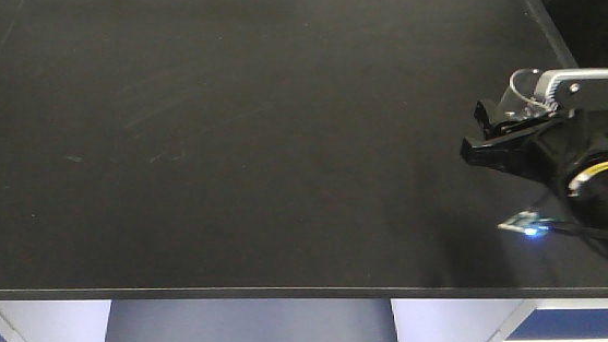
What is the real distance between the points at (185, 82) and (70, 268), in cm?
30.2
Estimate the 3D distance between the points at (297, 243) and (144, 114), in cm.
27.8
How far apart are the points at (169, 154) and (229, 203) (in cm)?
10.4
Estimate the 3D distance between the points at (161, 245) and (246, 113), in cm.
22.0
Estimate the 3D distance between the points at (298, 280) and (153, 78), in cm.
36.8
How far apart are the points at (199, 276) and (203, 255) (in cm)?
2.7
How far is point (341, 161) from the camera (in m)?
0.664
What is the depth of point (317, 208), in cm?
62.2
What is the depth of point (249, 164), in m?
0.663
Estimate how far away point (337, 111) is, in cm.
72.2
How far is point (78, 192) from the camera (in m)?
0.628
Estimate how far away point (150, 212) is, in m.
0.615
